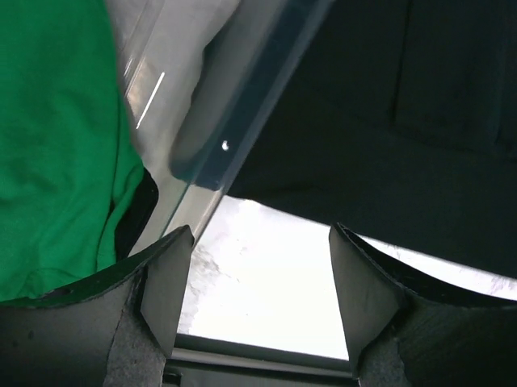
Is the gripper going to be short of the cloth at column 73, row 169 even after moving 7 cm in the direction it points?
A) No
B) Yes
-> A
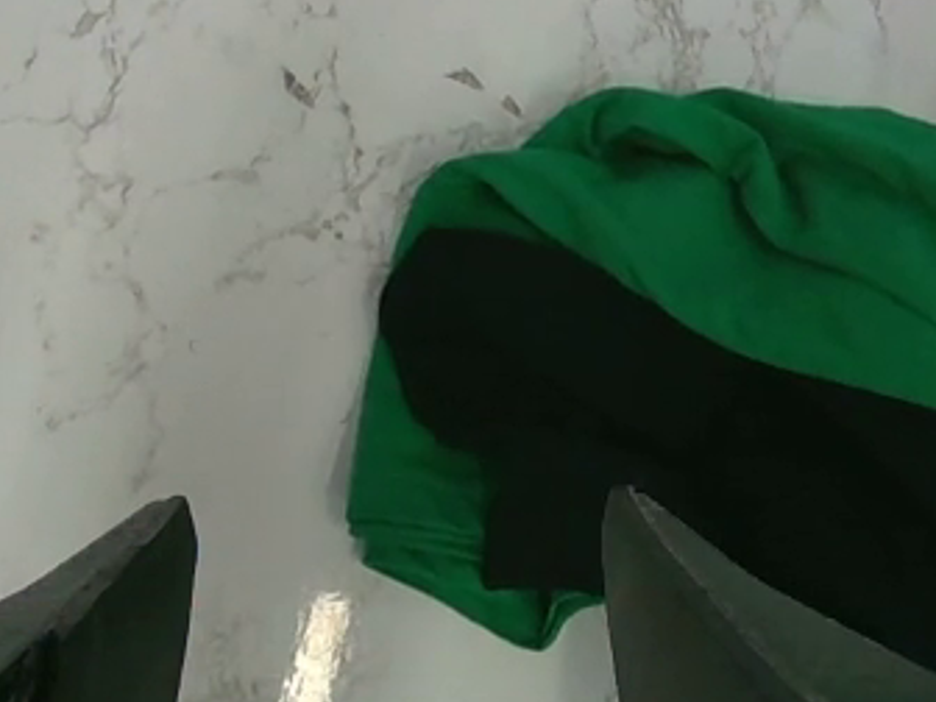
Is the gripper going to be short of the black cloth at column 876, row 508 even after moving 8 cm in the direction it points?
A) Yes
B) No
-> A
